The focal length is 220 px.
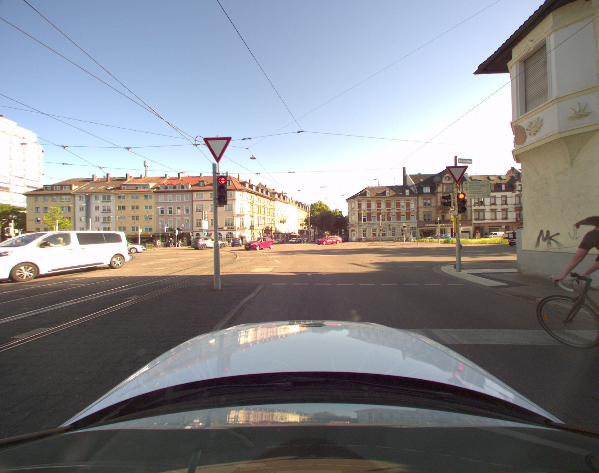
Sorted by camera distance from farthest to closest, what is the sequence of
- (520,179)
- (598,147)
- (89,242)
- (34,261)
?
(89,242) → (34,261) → (520,179) → (598,147)

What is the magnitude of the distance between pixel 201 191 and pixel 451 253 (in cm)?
5745

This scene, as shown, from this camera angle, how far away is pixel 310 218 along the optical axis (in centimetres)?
6948

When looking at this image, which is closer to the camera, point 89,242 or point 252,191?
point 89,242

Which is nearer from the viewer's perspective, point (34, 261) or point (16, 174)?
point (34, 261)

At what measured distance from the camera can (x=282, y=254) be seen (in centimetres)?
1845

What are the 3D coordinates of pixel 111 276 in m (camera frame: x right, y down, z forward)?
(-7.54, 1.62, 8.82)

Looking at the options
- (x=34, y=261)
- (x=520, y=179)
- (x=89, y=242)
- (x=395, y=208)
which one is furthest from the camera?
(x=395, y=208)

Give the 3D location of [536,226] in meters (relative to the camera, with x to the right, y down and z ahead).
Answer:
(7.39, -0.28, 7.10)

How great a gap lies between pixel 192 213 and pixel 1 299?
188ft

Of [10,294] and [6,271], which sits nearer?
[10,294]

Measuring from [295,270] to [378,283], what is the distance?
366 cm

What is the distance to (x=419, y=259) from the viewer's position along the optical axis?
520 inches

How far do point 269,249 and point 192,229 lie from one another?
134 feet

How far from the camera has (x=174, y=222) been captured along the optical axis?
58361 mm

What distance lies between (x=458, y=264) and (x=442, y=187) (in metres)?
55.0

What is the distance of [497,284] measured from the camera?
6.69 m

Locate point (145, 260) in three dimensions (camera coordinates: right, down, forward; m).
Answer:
(-10.91, 1.73, 15.47)

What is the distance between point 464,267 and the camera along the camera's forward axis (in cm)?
976

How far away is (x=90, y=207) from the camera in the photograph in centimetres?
5862

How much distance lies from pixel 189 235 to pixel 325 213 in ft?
127

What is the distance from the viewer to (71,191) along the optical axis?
59.0 meters

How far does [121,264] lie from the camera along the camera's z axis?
37.6 ft
